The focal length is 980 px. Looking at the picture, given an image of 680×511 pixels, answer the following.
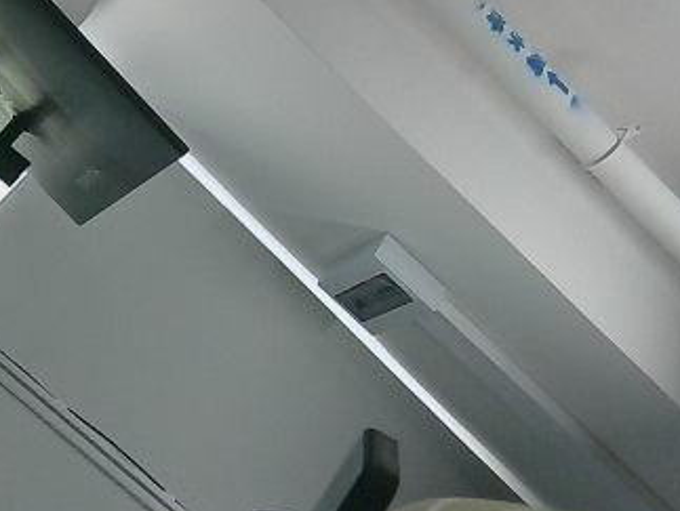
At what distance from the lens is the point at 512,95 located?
2.66m

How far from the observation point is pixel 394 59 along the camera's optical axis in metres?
2.50

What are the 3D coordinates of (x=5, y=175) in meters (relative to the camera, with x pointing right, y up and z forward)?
(-0.410, 0.097, 1.162)

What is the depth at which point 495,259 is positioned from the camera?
2.63 metres

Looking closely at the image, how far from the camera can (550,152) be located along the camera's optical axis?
270.1cm

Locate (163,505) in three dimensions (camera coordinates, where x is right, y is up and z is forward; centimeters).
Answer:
(-25.0, -35.5, 138.8)

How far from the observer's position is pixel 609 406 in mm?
2870

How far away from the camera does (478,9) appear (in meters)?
2.54

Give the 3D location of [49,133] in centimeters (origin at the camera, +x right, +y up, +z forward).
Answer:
(-35.2, 14.8, 115.5)

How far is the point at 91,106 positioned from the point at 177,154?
12.4cm

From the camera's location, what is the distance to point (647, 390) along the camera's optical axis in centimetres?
274.4

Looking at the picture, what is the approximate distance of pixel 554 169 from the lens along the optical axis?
269.6 centimetres

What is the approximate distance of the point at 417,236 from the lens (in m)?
2.71
